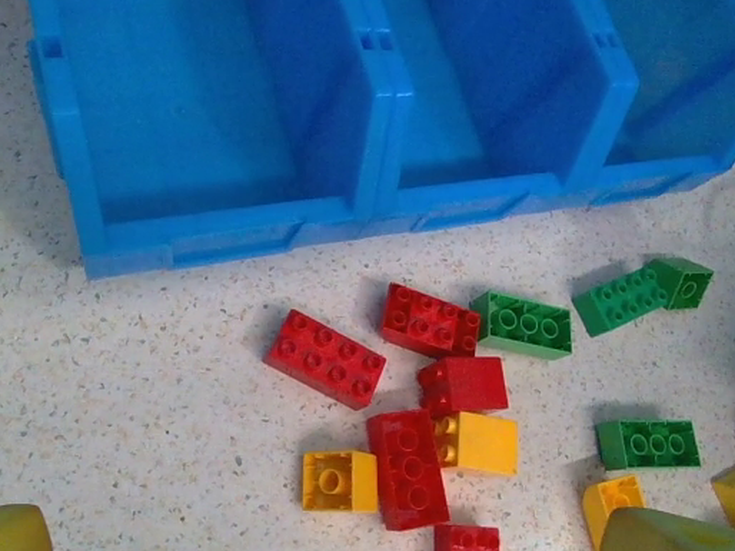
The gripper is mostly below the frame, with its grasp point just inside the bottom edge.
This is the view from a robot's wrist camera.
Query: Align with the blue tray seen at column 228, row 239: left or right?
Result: left
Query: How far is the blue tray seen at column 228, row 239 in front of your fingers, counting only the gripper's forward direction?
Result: 21.1 cm
